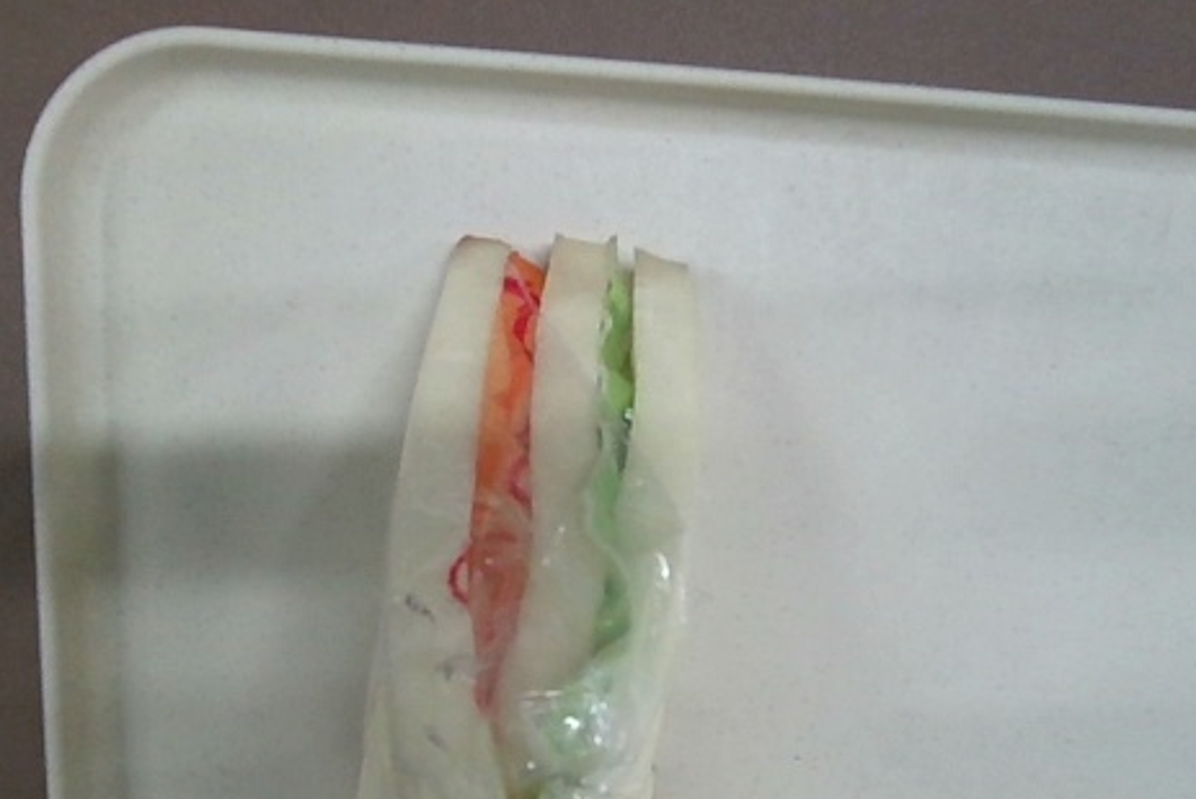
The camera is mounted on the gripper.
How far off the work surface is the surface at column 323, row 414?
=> about 0.0 in
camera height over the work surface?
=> about 8.5 in
